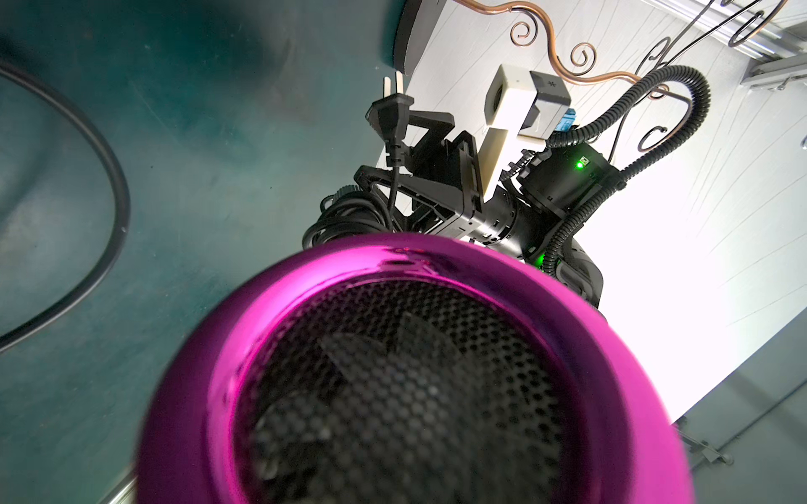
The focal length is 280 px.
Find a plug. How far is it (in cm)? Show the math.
Position in the image: (388, 114)
Edge pixels: (366, 116), (408, 121)
Size in pixels = √((408 - 366)² + (121 - 116)²) = 42 px
True size ≈ 3.1 cm
Distance from the camera = focal length × true size / size in pixels = 280 × 3.1 / 42 = 20.7 cm
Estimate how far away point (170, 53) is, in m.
0.122
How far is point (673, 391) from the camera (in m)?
0.692
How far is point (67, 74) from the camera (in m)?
0.096
